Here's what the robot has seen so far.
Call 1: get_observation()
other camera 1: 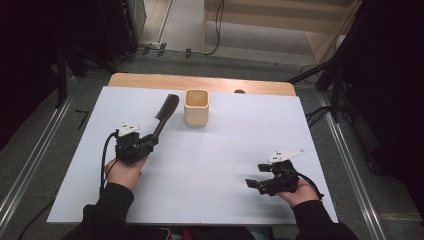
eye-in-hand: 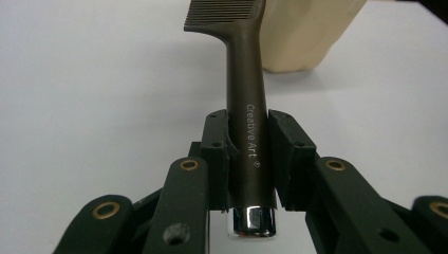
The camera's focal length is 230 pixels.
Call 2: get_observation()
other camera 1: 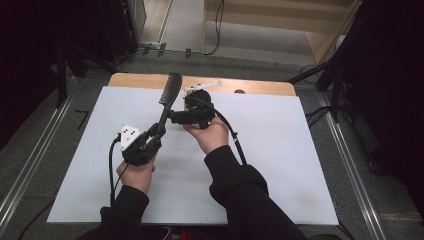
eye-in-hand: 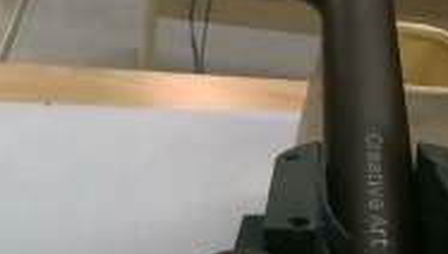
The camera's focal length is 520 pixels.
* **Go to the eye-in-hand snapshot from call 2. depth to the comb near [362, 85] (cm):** 9.8
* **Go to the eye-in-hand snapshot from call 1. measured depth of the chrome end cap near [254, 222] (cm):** 7.9
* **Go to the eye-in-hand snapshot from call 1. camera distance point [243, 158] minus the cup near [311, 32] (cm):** -11.7
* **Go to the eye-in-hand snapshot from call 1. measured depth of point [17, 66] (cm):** 18.3
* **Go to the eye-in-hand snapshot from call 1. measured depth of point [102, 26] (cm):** 23.3
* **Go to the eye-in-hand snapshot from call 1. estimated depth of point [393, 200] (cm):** 19.5
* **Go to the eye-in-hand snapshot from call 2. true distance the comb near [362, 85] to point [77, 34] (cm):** 235.1
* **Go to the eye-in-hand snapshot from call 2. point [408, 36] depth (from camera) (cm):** 28.1
